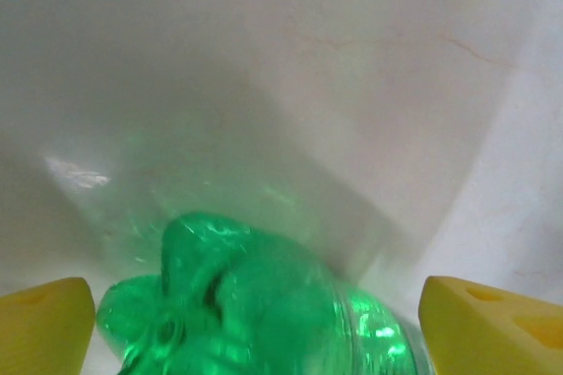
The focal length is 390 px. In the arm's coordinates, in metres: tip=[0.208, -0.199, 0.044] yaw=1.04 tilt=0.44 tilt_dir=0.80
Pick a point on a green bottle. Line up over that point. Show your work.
Green bottle: pixel (242, 310)
Where the gripper would land: (255, 296)
Offset right in the image ≈ -0.004 m
Offset up in the image ≈ 0.000 m
Image right, in the arm's axes = (cos(yaw), sin(yaw)) = (cos(1.04), sin(1.04)) = (0.506, 0.862)
Image up, in the arm's axes = (-sin(yaw), cos(yaw)) = (-0.862, 0.506)
Move = offset right × image right + offset up × image up = -0.004 × (0.506, 0.862) + 0.000 × (-0.862, 0.506) = (-0.002, -0.003) m
New position = tip + move = (0.208, -0.199) + (-0.002, -0.003) = (0.206, -0.202) m
Distance to move = √((-0.002)² + (-0.003)²) = 0.004 m
Already lined up (within 0.02 m)? 0.004 < 0.02, so yes
